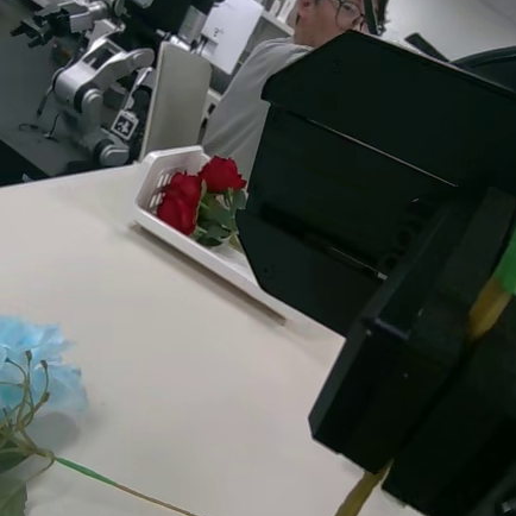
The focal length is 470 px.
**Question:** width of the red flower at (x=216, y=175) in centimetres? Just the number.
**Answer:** 6.2

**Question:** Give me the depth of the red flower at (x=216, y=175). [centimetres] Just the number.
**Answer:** 84.5

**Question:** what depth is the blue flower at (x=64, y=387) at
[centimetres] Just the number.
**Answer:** 37.9

